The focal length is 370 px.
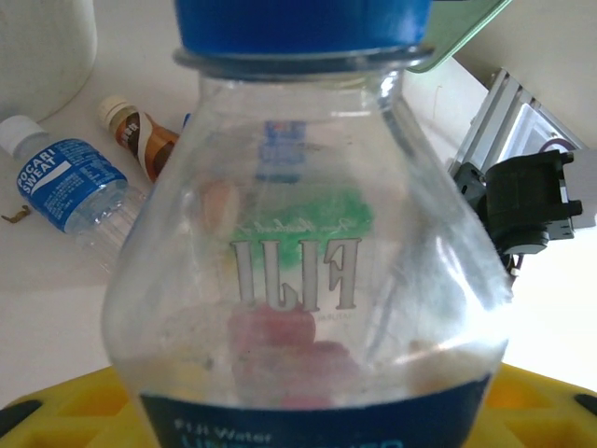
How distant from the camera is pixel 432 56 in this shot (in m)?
0.452

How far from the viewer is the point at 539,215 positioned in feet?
1.030

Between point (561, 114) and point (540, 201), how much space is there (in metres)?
0.386

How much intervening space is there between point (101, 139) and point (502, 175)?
377 mm

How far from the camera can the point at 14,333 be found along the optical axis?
27.6 cm

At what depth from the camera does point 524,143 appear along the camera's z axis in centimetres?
55.2

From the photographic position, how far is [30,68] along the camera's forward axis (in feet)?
0.861

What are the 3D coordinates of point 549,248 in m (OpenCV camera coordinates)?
(0.356, 0.036, 0.515)

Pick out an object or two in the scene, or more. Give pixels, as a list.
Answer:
- clear bottle [298, 279]

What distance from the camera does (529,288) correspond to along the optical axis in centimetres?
48.1

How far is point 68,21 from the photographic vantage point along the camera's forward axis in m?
0.264

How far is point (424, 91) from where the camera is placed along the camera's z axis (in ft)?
1.646

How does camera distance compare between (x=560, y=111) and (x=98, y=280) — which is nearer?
(x=98, y=280)

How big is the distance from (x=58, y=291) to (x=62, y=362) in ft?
0.181

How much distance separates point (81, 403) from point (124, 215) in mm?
237

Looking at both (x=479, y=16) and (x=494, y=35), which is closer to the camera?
(x=479, y=16)

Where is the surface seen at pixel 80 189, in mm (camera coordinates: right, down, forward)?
(-156, -24, 261)

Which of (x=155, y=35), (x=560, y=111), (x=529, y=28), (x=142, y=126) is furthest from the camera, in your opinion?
(x=560, y=111)
